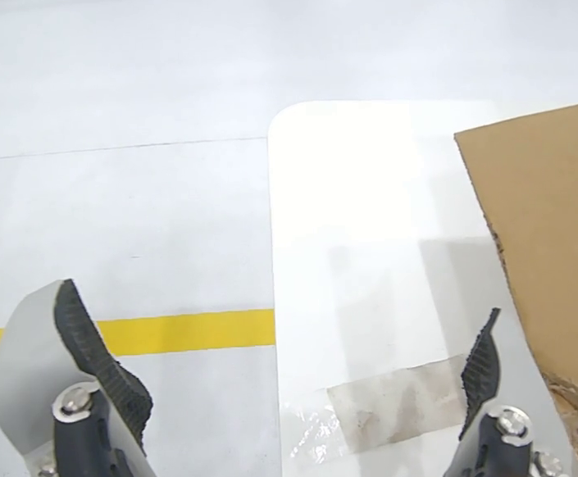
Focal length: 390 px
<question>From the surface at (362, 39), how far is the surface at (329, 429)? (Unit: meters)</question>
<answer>Around 1.653 m.</answer>
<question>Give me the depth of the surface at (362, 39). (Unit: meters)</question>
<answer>Somewhere near 1.617 m.</answer>
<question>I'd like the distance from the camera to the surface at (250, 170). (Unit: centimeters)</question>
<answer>Its depth is about 124.7 cm.</answer>
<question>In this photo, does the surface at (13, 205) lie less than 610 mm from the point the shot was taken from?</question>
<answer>no</answer>
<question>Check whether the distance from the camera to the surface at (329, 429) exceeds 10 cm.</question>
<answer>yes</answer>
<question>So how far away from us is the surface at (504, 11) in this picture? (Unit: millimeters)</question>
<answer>It's 1759 mm away.</answer>
